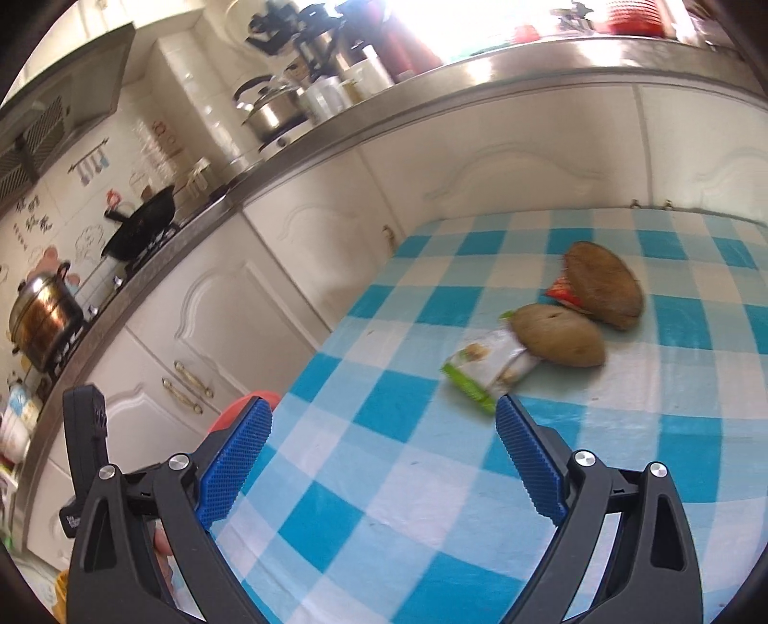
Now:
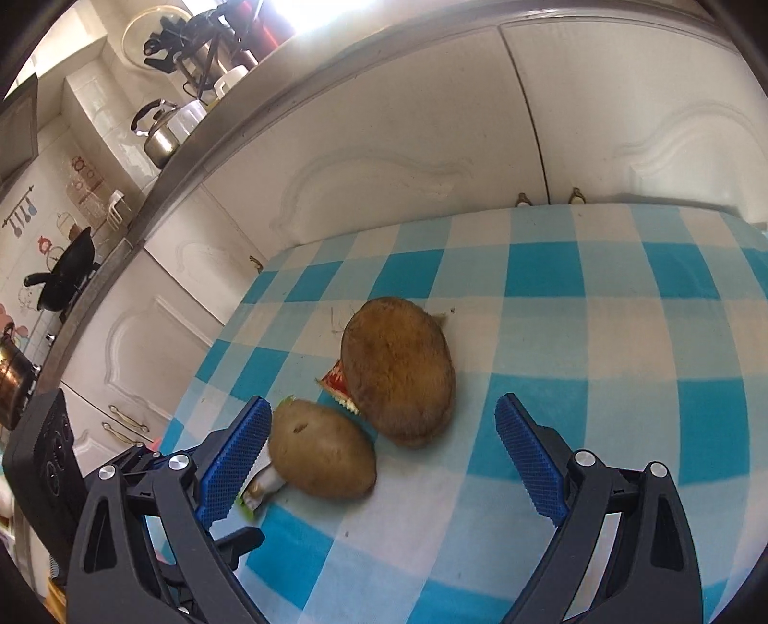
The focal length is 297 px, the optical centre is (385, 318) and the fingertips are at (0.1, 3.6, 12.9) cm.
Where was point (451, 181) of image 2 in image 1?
[590, 184]
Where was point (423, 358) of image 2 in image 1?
[622, 276]
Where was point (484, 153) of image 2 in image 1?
[616, 167]
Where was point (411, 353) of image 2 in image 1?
[615, 272]
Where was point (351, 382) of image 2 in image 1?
[586, 284]
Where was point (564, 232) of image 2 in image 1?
[667, 226]
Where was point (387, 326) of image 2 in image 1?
[595, 256]
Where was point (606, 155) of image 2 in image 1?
[688, 180]
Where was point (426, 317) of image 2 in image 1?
[614, 256]
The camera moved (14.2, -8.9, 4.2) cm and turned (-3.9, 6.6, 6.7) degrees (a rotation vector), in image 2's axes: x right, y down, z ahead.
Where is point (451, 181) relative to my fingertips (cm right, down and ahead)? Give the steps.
Match in image 1: (590, 184)
Lens distortion: too large to triangulate
Estimated depth ≈ 24.9 cm
Right of the camera ≈ 6.1 cm
Down from the camera ≈ -12.7 cm
From the fingertips = (right, down, depth) - fingertips = (6.1, -12.7, 24.9) - (0.1, 3.6, 12.9) = (6.0, -16.3, 12.0) cm
Between the fingers? no
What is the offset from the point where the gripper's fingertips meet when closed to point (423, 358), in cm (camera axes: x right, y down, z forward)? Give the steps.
Match in image 1: (622, 276)
Lens distortion: too large to triangulate
Estimated depth ≈ 15.4 cm
Right of the camera = (x - centre x) × depth / focal length = (423 - 385) × 15.4 / 297 = 2.0 cm
Down from the camera = (y - centre y) × depth / focal length = (358 - 318) × 15.4 / 297 = 2.1 cm
From the fingertips = (right, down, depth) - fingertips = (2.0, 2.1, 15.4) - (0.1, 3.6, 12.9) = (1.9, -1.5, 2.5) cm
Between the fingers? no
